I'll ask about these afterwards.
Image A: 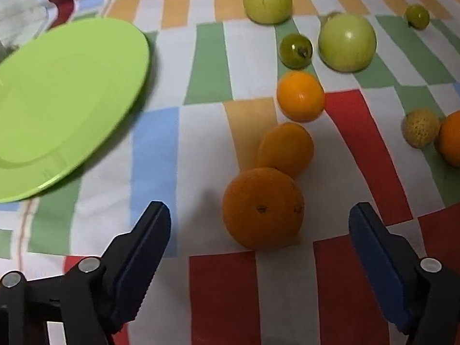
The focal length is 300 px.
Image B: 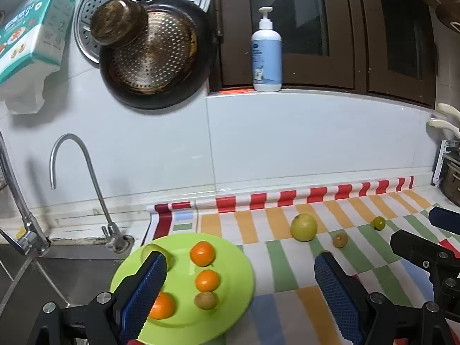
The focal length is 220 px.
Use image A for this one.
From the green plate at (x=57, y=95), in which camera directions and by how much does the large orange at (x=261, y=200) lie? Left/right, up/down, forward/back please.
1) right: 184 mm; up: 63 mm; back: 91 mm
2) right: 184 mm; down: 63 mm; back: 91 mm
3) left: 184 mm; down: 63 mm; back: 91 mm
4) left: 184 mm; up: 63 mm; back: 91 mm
2

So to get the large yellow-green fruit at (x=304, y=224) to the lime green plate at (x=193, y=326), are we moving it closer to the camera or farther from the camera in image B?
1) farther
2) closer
2

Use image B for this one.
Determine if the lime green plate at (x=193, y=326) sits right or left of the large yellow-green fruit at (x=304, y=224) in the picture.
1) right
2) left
2

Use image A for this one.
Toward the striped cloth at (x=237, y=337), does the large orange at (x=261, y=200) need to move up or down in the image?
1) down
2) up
1

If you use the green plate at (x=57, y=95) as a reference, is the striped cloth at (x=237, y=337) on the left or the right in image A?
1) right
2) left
1

